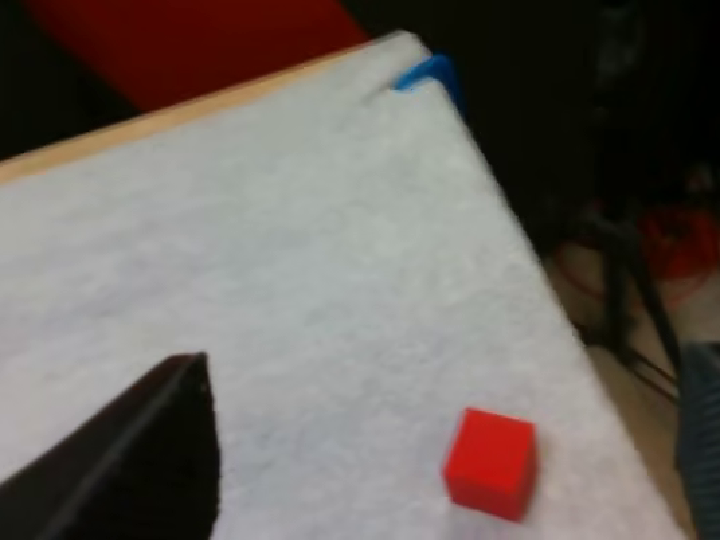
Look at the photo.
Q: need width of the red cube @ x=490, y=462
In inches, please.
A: In reality, the red cube @ x=490, y=462 is 1.9 inches wide.
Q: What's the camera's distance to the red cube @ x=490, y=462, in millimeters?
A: The red cube @ x=490, y=462 appears at a camera distance of 415 millimeters.
